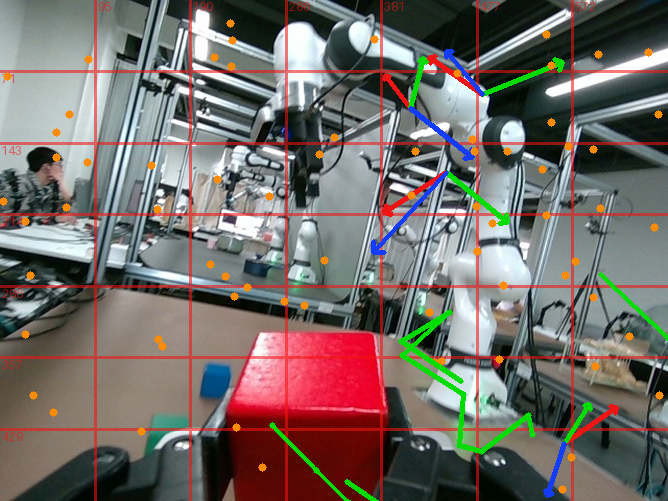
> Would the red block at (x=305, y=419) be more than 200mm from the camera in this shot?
nope
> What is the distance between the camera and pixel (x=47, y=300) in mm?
1066
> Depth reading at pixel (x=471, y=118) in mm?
954
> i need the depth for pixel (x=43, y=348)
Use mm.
781
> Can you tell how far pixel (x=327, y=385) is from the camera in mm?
141
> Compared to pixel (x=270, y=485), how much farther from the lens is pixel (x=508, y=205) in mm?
829
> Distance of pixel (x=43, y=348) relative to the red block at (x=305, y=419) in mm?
870
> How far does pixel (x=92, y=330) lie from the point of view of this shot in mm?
940
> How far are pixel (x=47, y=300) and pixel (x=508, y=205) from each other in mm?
1212
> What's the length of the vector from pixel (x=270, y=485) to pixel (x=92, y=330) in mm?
974
